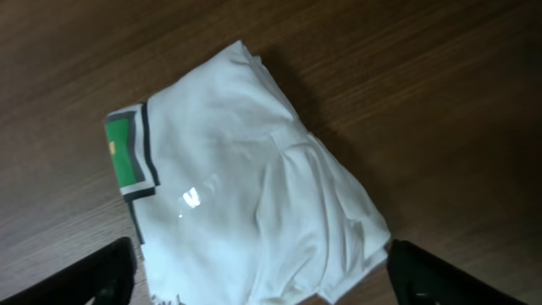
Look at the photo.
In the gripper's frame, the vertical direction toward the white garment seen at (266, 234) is down.
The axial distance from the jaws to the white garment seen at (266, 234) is 7.2 centimeters.
